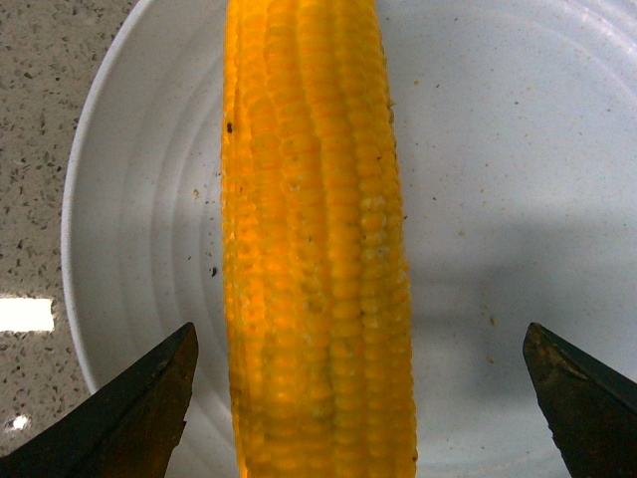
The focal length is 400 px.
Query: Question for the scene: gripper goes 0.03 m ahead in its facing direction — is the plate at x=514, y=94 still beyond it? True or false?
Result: True.
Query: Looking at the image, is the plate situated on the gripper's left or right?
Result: Looks like right.
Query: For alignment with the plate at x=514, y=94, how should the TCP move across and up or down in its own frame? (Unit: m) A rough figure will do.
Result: To center the plate at x=514, y=94 on the tool axis, the gripper moves 0.05 m right and 0.05 m up.
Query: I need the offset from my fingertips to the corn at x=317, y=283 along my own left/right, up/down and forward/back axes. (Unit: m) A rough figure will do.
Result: That's 0.01 m left, 0.02 m up and 0.01 m back.
